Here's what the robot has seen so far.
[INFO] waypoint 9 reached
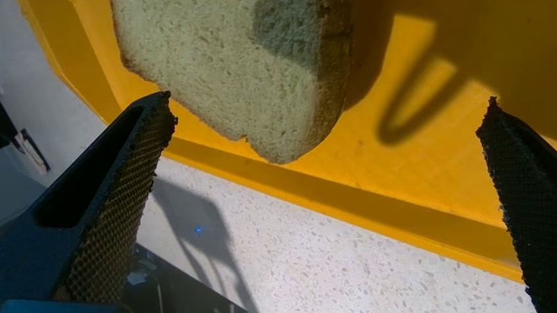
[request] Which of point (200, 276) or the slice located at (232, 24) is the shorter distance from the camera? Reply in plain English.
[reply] The slice located at (232, 24), I think.
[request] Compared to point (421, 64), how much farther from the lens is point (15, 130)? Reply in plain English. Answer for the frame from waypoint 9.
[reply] 61.9 cm, approximately.
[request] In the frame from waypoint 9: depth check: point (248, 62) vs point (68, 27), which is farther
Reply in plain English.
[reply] It's point (68, 27).
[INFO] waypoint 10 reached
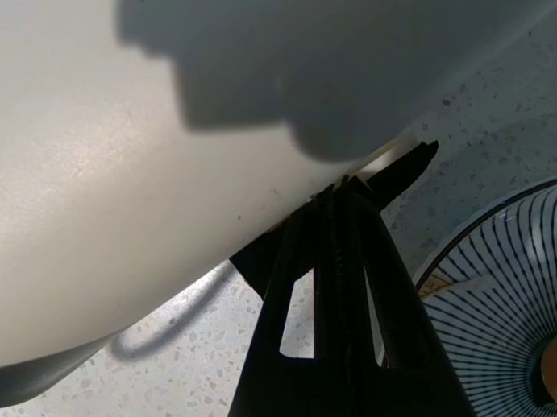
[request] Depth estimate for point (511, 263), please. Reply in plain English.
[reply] It's 20.8 cm away.
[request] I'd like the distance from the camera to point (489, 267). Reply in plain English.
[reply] Point (489, 267) sits about 20.8 cm away.
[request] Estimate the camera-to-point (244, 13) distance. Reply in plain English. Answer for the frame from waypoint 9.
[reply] Depth: 14.2 cm.
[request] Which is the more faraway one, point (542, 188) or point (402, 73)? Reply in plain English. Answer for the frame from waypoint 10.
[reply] It would be point (542, 188).
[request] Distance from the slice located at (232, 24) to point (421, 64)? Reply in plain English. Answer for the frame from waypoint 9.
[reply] Somewhere around 6.7 cm.
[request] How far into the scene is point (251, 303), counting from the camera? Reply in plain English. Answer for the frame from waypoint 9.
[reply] Around 38.4 cm.
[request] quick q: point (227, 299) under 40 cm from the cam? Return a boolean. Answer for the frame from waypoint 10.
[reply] true
